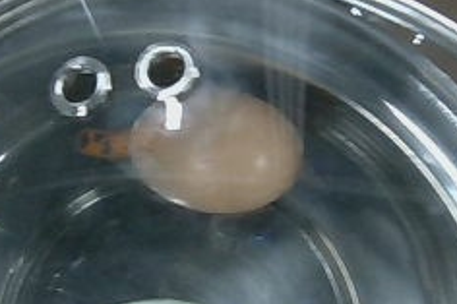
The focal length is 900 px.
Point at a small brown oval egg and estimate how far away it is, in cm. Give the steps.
Position in the image: (219, 152)
Edges: (130, 152), (301, 152)
Apparent span = 301 - 130 = 171 px
True span ≈ 5.7 cm
Distance = focal length · true span / apparent span = 900 · 5.7 / 171 = 30.0 cm
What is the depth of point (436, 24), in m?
0.242
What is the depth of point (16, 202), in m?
0.304
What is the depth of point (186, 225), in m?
0.323
